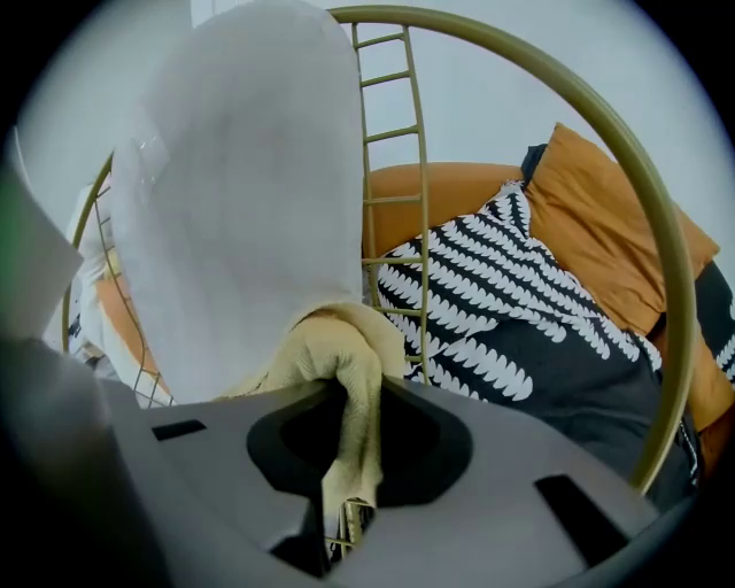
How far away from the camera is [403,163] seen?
0.890m

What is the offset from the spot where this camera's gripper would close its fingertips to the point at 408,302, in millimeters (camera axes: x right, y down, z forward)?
(78, -30, 204)

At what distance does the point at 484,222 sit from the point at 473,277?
0.636ft

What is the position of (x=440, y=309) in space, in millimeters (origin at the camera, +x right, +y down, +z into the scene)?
(119, 33, 276)

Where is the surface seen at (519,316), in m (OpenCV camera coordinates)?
(0.228, 0.040, 0.213)

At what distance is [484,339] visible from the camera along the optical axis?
21.8 cm

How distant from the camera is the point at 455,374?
222 millimetres

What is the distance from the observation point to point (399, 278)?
349mm

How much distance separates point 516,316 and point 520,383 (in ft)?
0.316

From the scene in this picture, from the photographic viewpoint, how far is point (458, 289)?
0.287m

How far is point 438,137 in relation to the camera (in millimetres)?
714

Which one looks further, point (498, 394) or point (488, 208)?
point (488, 208)

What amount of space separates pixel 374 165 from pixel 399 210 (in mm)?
722

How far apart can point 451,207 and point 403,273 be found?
22.1cm

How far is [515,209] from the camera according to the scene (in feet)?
1.161

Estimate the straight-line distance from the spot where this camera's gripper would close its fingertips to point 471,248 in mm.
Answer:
373

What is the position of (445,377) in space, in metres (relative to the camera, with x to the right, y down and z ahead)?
(0.113, 0.130, 0.230)

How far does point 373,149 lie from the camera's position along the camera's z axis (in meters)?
0.792

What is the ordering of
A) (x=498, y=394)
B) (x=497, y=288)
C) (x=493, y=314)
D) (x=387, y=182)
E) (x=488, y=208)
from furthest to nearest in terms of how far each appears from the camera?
(x=488, y=208) → (x=387, y=182) → (x=497, y=288) → (x=493, y=314) → (x=498, y=394)

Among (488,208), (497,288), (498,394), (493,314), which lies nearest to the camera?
(498,394)

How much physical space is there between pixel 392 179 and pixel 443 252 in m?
0.192

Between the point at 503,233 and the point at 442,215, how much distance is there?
0.161 metres

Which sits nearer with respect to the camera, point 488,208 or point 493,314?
point 493,314

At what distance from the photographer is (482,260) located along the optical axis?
32.3cm

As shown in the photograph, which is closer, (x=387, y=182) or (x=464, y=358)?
(x=464, y=358)

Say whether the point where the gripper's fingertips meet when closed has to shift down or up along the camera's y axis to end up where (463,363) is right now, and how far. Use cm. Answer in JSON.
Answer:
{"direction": "down", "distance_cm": 5.3}
